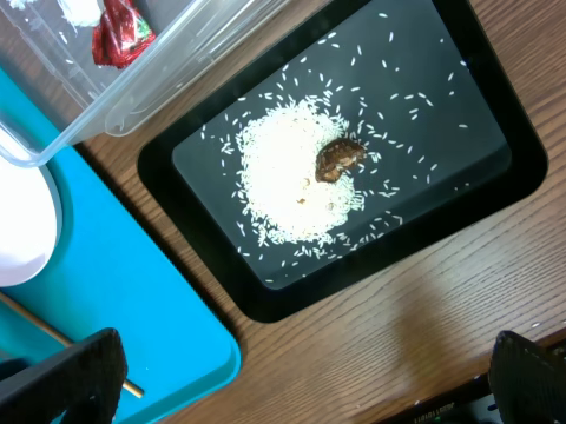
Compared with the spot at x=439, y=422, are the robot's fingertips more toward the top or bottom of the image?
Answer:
Top
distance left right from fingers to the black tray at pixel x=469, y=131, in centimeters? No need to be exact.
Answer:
Right 13 centimeters
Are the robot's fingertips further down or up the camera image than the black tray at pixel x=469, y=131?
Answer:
Down
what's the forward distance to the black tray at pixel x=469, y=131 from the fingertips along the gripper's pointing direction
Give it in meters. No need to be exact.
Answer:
0.23 meters
